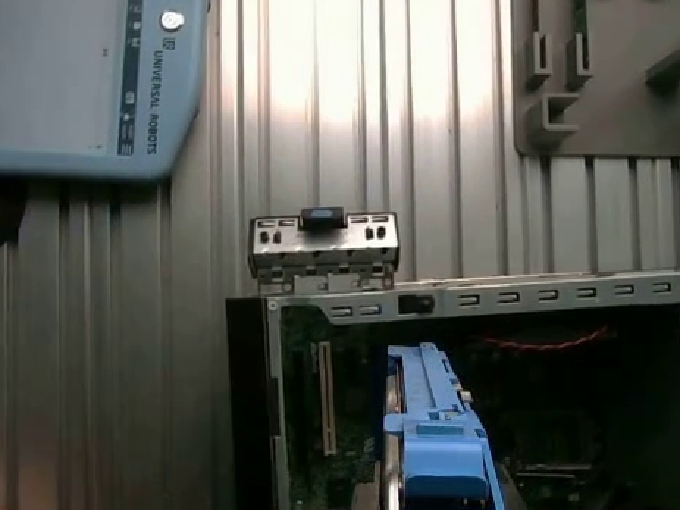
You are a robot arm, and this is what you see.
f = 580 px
**Need depth of the point at (27, 350) from the camera. [cm]**
47.8

**Depth reading at the point at (417, 340) in cm?**
46.0

**Work out how far the point at (639, 181) is from the point at (307, 22). [cm]**
31.7

**Distance of the point at (417, 340) relative to the point at (350, 331) in cm?**
5.4

**How far does the point at (12, 404) sit from the point at (456, 72) in cm?**
45.2

**Give the depth of the point at (639, 181) relative to the camera. [cm]**
48.7

**distance camera the point at (307, 22)
[cm]**
49.2

**What depth would a depth sensor at the camera report for the point at (12, 404) in cm?**
47.8

